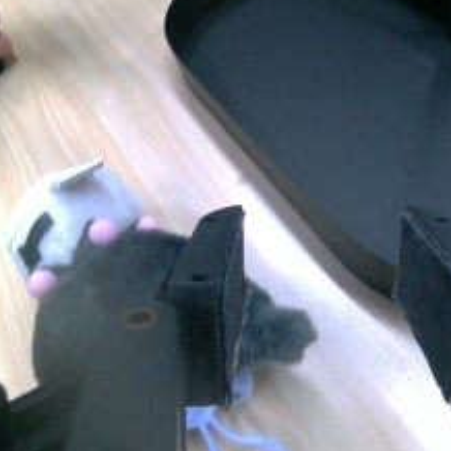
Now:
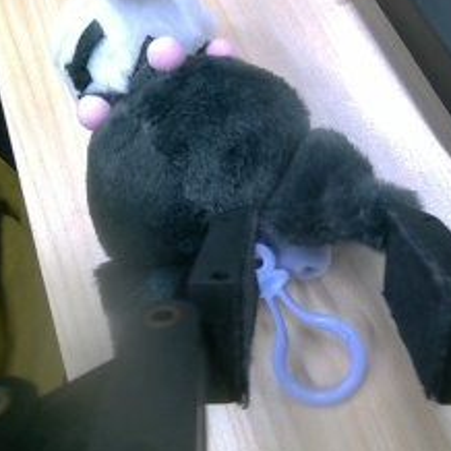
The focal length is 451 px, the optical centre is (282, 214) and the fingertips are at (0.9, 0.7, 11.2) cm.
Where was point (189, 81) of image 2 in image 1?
[123, 250]
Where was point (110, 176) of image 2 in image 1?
[58, 333]
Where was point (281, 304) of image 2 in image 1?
[213, 430]
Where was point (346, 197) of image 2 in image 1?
[252, 322]
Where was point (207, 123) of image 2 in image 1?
[139, 279]
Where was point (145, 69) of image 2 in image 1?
[87, 244]
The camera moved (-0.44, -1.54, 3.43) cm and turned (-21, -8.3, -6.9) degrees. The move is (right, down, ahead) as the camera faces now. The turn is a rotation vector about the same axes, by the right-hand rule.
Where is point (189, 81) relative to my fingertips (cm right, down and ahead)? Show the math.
Same point in image 1: (123, 250)
Lens distortion: small
Corrected for the turn = (123, 250) rotated by (21, 8.3, 6.9) degrees = (195, 67)
Parallax in y = 67 - 81 = -14 px
Pixels from centre = 67 - 214 = -147 px
Depth = (focal length * move down - pixels from centre * move ahead) / parallax = (451 * (-1.54) - (-147) * 3.43) / (-14) = (-694.54 - (-504.21)) / (-14) = -190.33 / (-14) = 13.6 cm
Right of the camera = (x - centre x) * depth / focal length = (189 - 282) * 13.6 / 451 = -2.8 cm
Down from the camera = (y - centre y) * depth / focal length = (81 - 214) * 13.6 / 451 = -4.0 cm
Offset = (right, down, depth) - fingertips = (-2.8, -4.0, 13.6) - (0.9, 0.7, 11.2) = (-3.7, -4.7, 2.4) cm
Would the fingertips close on that exact spot? no
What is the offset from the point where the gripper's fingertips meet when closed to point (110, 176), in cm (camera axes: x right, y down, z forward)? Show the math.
Same point in image 1: (58, 333)
Lens distortion: small
Corrected for the turn = (58, 333) rotated by (21, 8.3, 6.9) degrees = (136, 141)
Parallax in y = 141 - 176 = -35 px
Pixels from centre = 141 - 214 = -73 px
Depth = (focal length * move down - pixels from centre * move ahead) / parallax = (451 * (-1.54) - (-73) * 3.43) / (-35) = (-694.54 - (-250.39)) / (-35) = -444.15 / (-35) = 12.7 cm
Right of the camera = (x - centre x) * depth / focal length = (110 - 282) * 12.7 / 451 = -4.8 cm
Down from the camera = (y - centre y) * depth / focal length = (176 - 214) * 12.7 / 451 = -1.1 cm
Offset = (right, down, depth) - fingertips = (-4.8, -1.1, 12.7) - (0.9, 0.7, 11.2) = (-5.7, -1.8, 1.5) cm
Would the fingertips close on that exact spot? no
